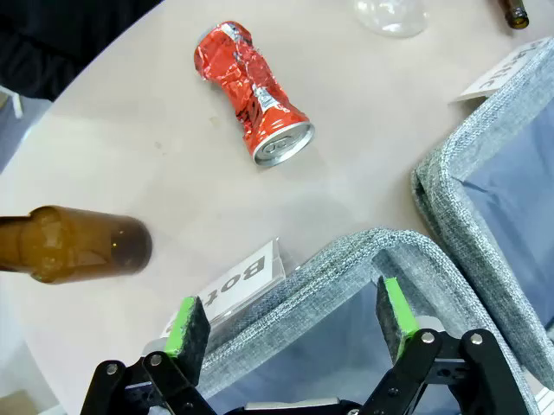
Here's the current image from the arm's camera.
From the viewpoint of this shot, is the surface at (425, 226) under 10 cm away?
no
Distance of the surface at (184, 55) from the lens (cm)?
28.5
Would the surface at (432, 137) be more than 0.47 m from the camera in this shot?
no
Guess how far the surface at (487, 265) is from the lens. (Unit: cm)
14.5
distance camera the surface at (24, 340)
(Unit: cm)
29.3
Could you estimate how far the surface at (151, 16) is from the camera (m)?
0.302
